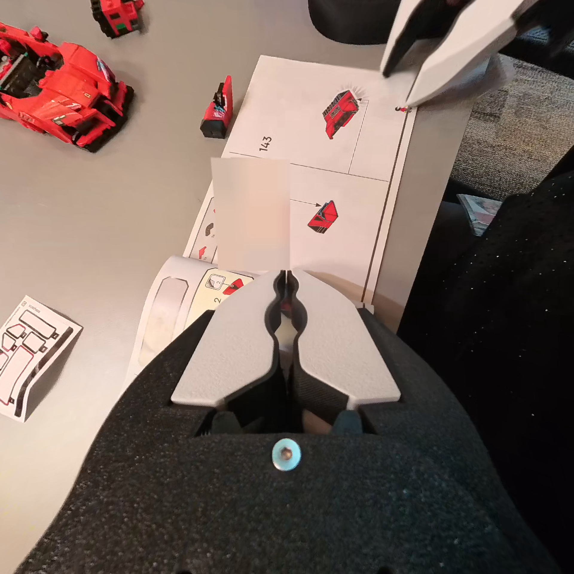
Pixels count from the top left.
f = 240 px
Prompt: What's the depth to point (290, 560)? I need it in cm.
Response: 3.8

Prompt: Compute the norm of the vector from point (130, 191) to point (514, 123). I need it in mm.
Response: 1349

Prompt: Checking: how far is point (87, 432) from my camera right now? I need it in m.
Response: 0.142

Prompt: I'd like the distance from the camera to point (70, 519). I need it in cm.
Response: 4.5

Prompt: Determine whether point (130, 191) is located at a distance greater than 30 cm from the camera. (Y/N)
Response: N

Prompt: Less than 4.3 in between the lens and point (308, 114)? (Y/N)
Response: N

